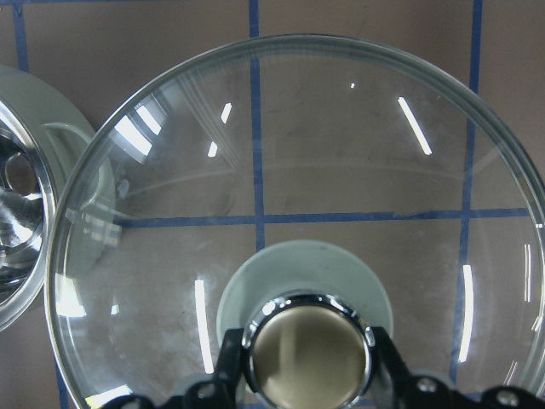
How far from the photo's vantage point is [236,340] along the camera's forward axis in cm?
14.3

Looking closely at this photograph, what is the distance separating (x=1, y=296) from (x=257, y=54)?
1.158ft

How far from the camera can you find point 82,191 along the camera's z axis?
0.654 ft

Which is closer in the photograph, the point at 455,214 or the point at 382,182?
the point at 455,214

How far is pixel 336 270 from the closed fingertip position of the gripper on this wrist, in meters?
0.035

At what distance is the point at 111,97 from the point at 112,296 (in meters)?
0.264

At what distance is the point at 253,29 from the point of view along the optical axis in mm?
409

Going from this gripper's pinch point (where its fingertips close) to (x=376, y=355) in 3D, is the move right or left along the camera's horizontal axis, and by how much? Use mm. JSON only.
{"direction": "right", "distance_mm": 24}

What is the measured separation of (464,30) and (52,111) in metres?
0.410

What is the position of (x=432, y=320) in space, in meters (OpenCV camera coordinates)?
(0.161, 0.124, 0.410)

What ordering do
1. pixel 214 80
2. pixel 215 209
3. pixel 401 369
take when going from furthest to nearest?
pixel 215 209 → pixel 214 80 → pixel 401 369

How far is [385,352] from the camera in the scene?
132 mm

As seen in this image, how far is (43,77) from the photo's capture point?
41.1 centimetres

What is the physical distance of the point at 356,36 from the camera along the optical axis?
1.355 ft

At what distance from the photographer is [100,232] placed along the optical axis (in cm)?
21.9

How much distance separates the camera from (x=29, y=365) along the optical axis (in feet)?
1.531

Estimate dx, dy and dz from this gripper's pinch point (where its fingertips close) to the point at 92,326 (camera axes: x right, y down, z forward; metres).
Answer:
(-0.111, 0.007, 0.052)

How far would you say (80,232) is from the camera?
0.677 feet

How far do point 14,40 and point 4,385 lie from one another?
39.9cm

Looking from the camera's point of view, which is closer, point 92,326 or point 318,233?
point 92,326

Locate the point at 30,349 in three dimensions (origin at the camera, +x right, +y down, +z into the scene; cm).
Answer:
(-29.3, 17.5, 46.3)

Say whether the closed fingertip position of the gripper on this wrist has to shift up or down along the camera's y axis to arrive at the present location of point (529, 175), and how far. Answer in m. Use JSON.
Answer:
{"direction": "up", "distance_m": 0.073}

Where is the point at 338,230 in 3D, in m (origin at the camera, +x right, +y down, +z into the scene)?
(0.069, 0.032, 0.444)

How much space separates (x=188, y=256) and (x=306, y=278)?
0.226 metres

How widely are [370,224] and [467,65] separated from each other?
0.201 m

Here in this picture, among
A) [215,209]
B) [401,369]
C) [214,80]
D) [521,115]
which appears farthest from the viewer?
[521,115]

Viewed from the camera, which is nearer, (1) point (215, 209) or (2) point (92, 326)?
(2) point (92, 326)
